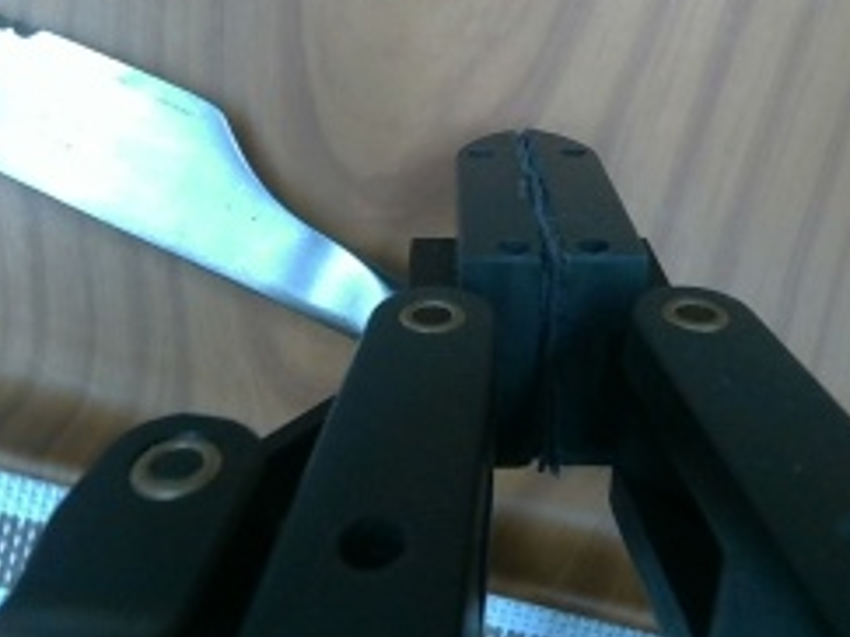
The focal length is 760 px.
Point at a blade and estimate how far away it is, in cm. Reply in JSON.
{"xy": [43, 110], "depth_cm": 10.5}
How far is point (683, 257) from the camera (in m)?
0.11
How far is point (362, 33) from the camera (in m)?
0.11
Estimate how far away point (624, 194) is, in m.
0.11
